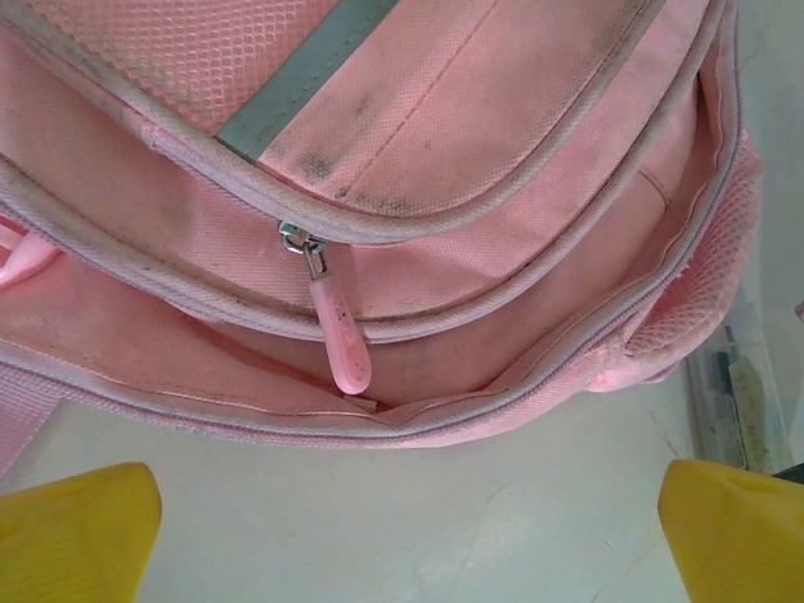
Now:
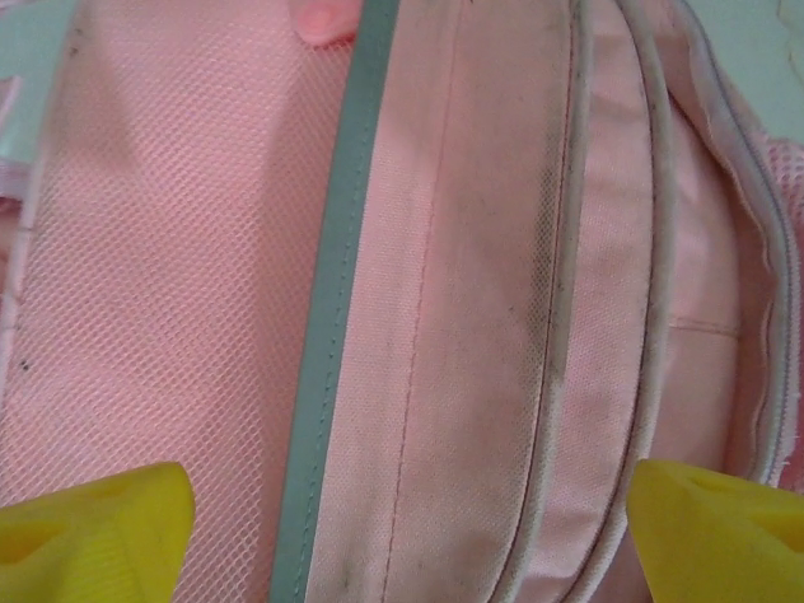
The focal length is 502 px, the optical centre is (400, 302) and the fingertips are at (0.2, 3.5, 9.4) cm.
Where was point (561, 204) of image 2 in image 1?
out of view
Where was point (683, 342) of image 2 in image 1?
[638, 182]
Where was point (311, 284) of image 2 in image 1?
out of view
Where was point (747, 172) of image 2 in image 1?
[728, 98]
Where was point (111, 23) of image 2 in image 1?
out of view
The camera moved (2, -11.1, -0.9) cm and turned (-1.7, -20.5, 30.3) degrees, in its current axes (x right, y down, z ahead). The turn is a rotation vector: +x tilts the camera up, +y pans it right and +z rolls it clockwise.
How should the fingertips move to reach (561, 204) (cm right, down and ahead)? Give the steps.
Same point in image 1: out of view, so can't triangulate
Depth ≈ 12.8 cm
Right of the camera = (x - centre x) × depth / focal length = (561 - 400) × 12.8 / 502 = 4.1 cm
Down from the camera = (y - centre y) × depth / focal length = (204 - 302) × 12.8 / 502 = -2.5 cm
From the fingertips = (right, down, depth) - fingertips = (4.1, -2.5, 12.8) - (0.2, 3.5, 9.4) = (3.9, -6.0, 3.4) cm
Between the fingers? no
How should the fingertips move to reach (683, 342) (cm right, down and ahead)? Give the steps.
Same point in image 1: (638, 182)
Lens distortion: small
Corrected for the turn = (638, 182) rotated by (1.7, 20.5, -30.3) degrees = (773, -52)
Parallax in y = -52 - 342 = -394 px
Pixels from centre = -52 - 302 = -354 px
Depth = (focal length × move down - pixels from centre × move ahead) / parallax = (502 × (-11.1) - (-354) × (-0.9)) / (-394) = (-5572.2 - 318.6) / (-394) = -5890.8 / (-394) = 15.0 cm
Right of the camera = (x - centre x) × depth / focal length = (683 - 400) × 15.0 / 502 = 8.5 cm
Down from the camera = (y - centre y) × depth / focal length = (342 - 302) × 15.0 / 502 = 1.2 cm
From the fingertips = (right, down, depth) - fingertips = (8.5, 1.2, 15.0) - (0.2, 3.5, 9.4) = (8.3, -2.3, 5.6) cm
Between the fingers? no
